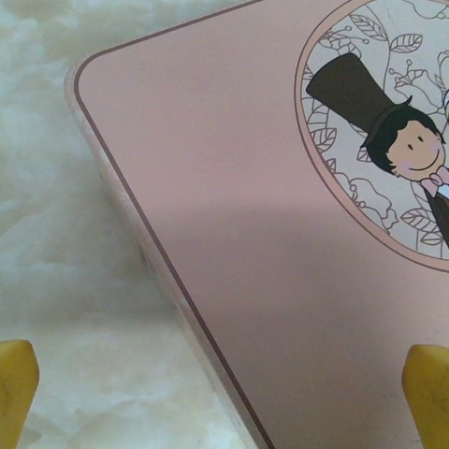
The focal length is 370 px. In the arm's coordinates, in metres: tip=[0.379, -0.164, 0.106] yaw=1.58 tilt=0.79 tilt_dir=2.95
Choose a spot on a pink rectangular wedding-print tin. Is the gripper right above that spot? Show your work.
Pink rectangular wedding-print tin: pixel (310, 159)
Going straight down, the gripper lands at: (217, 361)
Gap right in the picture ≈ 0.030 m
Gap up in the picture ≈ 0.062 m
Picture right, in the arm's axes = (cos(yaw), sin(yaw)) = (cos(1.58), sin(1.58)) = (-0.009, 1.000)
Picture up, in the arm's axes = (-sin(yaw), cos(yaw)) = (-1.000, -0.009)
Move = gap right × picture right + gap up × picture up = 0.030 × (-0.009, 1.000) + 0.062 × (-1.000, -0.009) = (-0.062, 0.029) m
New position = tip + move = (0.379, -0.164) + (-0.062, 0.029) = (0.317, -0.135) m
Length of the move = √((-0.062)² + 0.029²) = 0.068 m
Lined up (within 0.02 m)? 0.068 ≥ 0.02, so no
